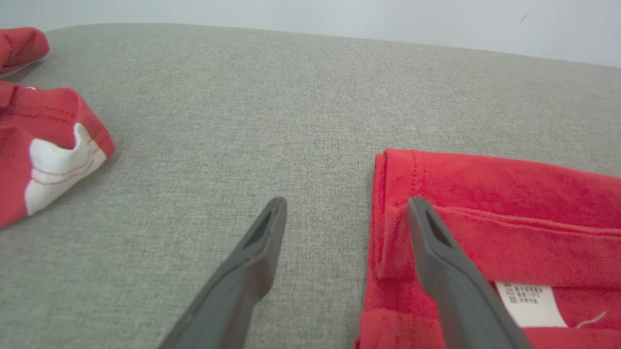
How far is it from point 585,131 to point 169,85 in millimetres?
281

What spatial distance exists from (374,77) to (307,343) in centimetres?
18.6

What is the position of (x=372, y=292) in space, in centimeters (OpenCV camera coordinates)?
(2.3, 4.4, 11.1)

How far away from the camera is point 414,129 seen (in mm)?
178

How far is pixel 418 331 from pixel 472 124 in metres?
0.138

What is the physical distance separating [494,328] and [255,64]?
0.753 feet

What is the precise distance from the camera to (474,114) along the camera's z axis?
191 millimetres

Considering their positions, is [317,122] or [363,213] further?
[317,122]

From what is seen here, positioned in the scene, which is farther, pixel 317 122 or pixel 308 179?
pixel 317 122

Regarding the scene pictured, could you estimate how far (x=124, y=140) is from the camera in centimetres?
17.2

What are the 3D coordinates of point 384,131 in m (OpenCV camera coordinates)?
(0.044, -0.026, 0.177)

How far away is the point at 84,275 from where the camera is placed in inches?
4.72

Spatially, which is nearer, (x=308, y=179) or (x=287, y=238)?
(x=287, y=238)

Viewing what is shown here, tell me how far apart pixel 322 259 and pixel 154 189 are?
8.4 centimetres

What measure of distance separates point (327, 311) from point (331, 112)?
120mm

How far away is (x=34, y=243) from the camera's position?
129 mm

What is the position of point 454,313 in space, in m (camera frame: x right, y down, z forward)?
(0.032, 0.031, 0.065)

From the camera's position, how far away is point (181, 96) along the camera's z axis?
0.668 feet

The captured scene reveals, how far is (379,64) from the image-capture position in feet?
0.808

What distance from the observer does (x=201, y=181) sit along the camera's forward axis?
0.150 metres

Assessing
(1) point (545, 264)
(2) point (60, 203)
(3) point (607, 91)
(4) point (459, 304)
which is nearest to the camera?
(4) point (459, 304)

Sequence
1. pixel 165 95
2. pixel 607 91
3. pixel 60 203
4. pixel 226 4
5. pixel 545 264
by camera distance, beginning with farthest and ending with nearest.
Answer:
pixel 226 4
pixel 607 91
pixel 165 95
pixel 60 203
pixel 545 264

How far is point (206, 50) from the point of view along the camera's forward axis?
259 mm
